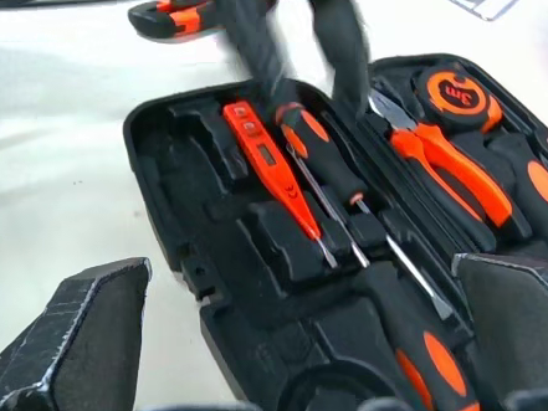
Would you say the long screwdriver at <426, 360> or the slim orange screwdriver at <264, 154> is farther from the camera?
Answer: The slim orange screwdriver.
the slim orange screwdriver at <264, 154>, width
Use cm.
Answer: 1.8 cm.
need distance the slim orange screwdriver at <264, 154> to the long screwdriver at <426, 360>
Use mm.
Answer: 144 mm.
